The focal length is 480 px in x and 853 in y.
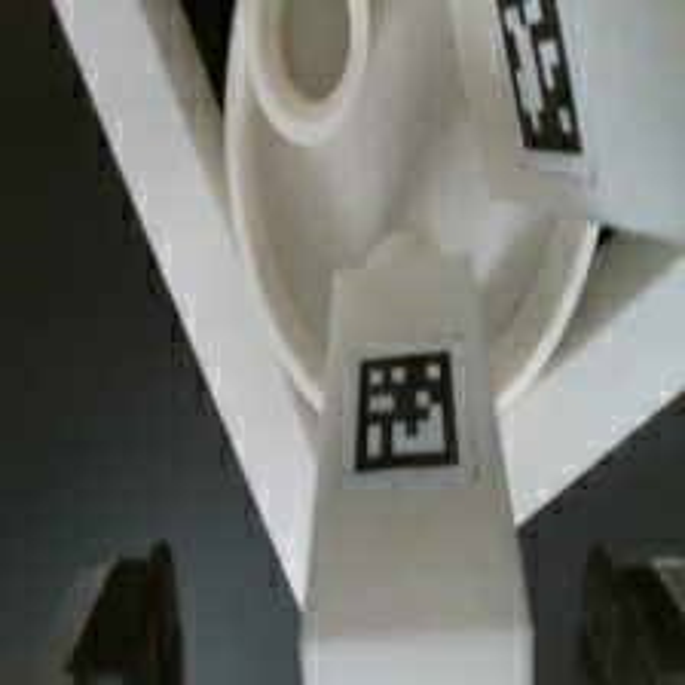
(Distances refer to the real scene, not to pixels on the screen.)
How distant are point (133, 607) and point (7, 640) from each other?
0.178 m

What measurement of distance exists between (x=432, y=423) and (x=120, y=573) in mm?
57

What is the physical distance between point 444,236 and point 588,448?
5.4 cm

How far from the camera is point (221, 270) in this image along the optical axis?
0.136m

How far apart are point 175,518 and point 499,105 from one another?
14.3cm

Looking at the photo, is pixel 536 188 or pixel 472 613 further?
pixel 536 188

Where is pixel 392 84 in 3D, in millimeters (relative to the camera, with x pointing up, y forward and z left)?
(43, 146, -14)

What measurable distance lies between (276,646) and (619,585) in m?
0.145

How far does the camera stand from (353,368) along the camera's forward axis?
0.108 m

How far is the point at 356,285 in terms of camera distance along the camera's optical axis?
0.404 feet

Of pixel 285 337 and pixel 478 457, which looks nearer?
pixel 478 457

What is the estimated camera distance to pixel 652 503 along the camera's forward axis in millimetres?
172

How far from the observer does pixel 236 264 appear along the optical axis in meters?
0.136

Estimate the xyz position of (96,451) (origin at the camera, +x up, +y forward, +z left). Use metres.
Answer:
(-0.024, 0.183, 0.095)

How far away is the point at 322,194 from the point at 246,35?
3.8 centimetres

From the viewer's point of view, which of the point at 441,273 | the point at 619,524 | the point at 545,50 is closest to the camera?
the point at 545,50

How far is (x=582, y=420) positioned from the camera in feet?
0.448

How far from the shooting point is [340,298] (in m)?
0.122

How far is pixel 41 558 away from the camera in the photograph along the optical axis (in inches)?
7.61

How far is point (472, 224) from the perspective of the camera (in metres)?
0.151

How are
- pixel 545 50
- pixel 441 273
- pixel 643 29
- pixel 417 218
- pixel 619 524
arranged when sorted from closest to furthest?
pixel 643 29, pixel 545 50, pixel 441 273, pixel 417 218, pixel 619 524

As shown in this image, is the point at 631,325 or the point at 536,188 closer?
the point at 536,188

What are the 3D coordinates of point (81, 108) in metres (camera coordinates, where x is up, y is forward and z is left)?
(0.043, 0.161, 0.088)
